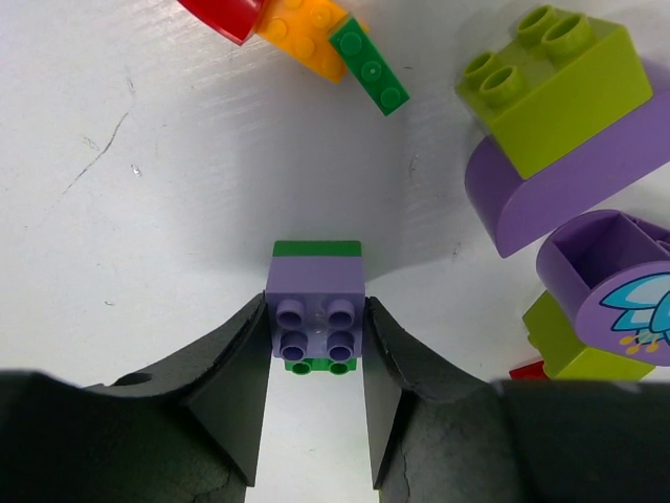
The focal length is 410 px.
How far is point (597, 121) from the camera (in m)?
0.093
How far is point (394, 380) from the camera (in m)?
0.074
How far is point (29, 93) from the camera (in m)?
0.119
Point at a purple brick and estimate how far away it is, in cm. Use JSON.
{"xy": [315, 293], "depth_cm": 13.1}
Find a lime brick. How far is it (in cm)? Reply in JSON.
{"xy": [568, 78], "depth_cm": 8.8}
